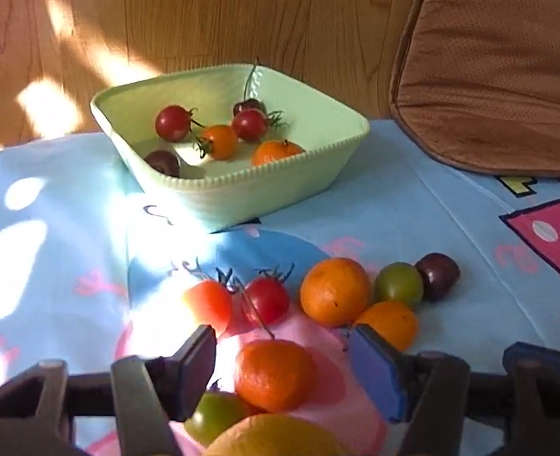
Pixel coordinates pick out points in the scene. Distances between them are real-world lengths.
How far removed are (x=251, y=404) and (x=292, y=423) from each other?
0.042 m

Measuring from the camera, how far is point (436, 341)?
0.236 m

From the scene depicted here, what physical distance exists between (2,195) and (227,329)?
0.701ft

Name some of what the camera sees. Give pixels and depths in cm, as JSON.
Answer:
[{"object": "green tomato", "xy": [399, 284], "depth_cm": 23.7}, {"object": "pale green bowl", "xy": [231, 191], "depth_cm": 25.8}, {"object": "dark plum", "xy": [437, 277], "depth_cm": 25.1}, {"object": "brown cushion", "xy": [505, 61], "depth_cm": 47.2}, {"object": "big yellow citrus", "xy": [279, 436], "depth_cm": 13.4}, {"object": "tangerine", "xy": [276, 372], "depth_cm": 17.8}]

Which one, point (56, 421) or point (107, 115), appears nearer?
point (56, 421)

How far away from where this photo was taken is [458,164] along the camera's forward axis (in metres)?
0.386

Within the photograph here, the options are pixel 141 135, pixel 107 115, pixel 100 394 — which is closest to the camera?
pixel 100 394

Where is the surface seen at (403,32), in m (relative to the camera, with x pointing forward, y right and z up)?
(0.433, 0.132, 0.211)

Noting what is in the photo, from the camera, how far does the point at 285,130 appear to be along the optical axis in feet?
1.276

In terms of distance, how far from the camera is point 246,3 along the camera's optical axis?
1.259 ft

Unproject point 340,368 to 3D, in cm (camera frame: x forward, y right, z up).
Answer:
(21.7, 3.1, -7.2)

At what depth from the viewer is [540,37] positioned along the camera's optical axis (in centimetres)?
45.1

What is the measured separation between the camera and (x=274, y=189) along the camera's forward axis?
28.6cm

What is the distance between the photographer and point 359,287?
22.4cm

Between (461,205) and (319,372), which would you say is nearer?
(319,372)

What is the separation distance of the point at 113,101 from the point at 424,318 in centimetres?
28.9

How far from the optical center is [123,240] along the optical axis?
10.68 inches

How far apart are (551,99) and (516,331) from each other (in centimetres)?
44.2
